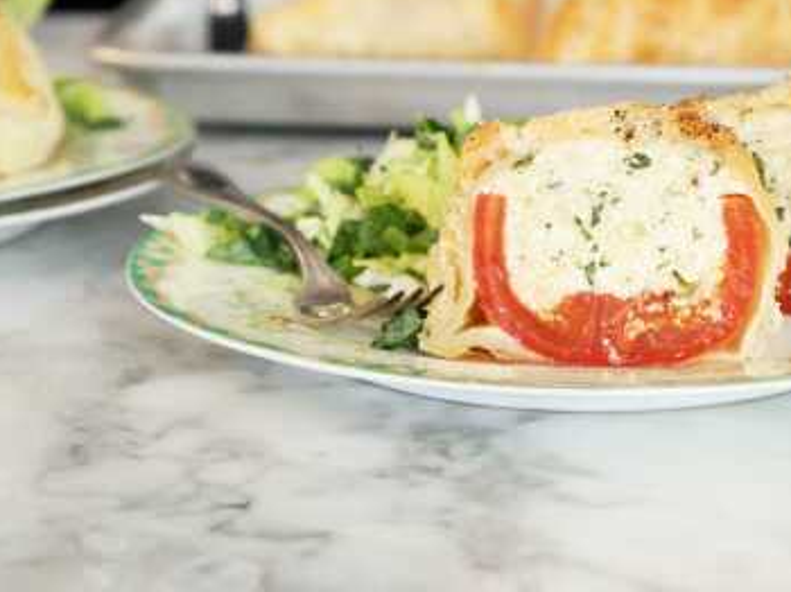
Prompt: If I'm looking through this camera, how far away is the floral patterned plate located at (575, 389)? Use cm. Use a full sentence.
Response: In camera coordinates, the floral patterned plate located at (575, 389) has a depth of 76cm.

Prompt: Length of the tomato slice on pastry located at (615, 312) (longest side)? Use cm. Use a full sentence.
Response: Taking its longest dimension, the tomato slice on pastry located at (615, 312) measures about 7cm.

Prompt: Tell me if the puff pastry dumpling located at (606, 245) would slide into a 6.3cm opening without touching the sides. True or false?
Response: false

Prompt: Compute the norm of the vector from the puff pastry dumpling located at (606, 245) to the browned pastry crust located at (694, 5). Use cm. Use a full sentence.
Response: Taking depth into account, the puff pastry dumpling located at (606, 245) and the browned pastry crust located at (694, 5) are 44cm apart.

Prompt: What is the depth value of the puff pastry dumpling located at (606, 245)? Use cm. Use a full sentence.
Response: In camera coordinates, the puff pastry dumpling located at (606, 245) has a depth of 80cm.

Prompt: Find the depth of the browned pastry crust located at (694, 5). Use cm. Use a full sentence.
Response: The distance from the camera to the browned pastry crust located at (694, 5) is 123cm.

